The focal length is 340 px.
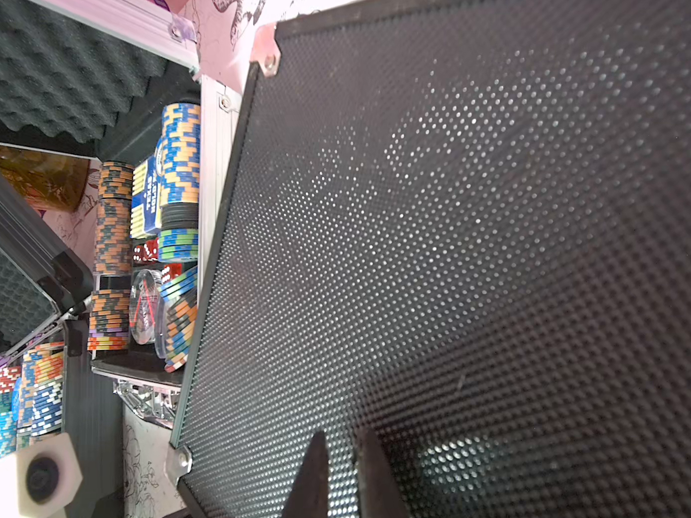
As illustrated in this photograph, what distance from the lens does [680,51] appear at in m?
0.064

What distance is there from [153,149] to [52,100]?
80 mm

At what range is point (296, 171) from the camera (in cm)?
12.5

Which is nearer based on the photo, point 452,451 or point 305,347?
point 452,451

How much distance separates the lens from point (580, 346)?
6.9cm

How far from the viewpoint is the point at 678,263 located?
6.2 centimetres

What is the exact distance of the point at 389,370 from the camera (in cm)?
9.6

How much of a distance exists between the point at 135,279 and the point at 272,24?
26.9 cm

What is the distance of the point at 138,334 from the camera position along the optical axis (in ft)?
0.947

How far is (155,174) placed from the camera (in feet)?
0.955

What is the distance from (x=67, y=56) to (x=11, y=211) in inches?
7.18

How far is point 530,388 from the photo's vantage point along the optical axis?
74mm

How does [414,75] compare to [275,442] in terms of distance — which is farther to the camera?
[275,442]

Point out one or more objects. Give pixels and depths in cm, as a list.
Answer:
- dimpled lid (546, 225): 7.5 cm

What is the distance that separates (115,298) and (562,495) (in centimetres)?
35.6

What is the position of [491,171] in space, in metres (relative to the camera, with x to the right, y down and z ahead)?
(0.036, -0.020, 0.083)

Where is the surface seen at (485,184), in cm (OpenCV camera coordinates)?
(3.5, -1.7, 8.3)

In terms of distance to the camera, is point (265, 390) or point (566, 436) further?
point (265, 390)
